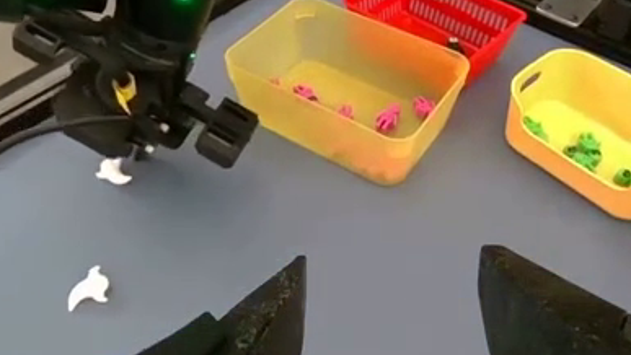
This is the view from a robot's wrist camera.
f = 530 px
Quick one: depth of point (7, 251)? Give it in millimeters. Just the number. 407
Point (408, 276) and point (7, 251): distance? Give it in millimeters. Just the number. 305
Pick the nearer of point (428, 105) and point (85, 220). point (85, 220)
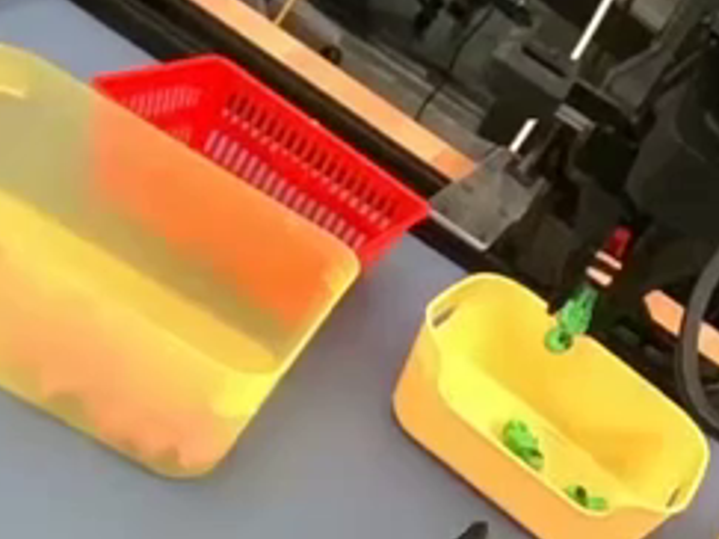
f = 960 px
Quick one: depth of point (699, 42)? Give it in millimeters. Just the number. 359
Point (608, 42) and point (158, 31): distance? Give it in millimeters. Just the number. 459
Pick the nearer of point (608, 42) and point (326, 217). point (326, 217)
